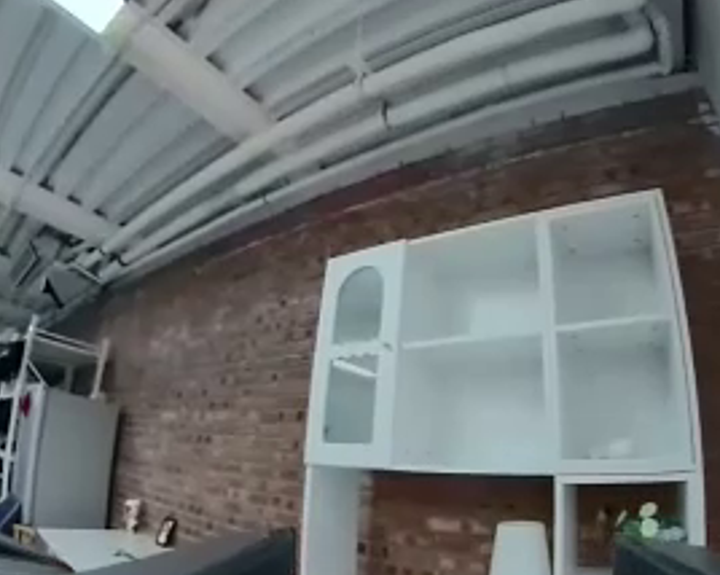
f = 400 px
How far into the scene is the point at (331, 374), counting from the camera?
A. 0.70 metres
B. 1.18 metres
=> B.
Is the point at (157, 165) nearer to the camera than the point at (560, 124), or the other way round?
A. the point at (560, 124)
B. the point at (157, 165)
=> A.
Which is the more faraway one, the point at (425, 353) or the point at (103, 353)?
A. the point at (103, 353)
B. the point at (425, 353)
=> A.
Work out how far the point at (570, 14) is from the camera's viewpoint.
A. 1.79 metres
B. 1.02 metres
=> B.
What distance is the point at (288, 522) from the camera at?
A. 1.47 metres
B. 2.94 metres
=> A.
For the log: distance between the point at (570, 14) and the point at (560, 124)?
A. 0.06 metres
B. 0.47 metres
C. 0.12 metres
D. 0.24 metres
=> B.
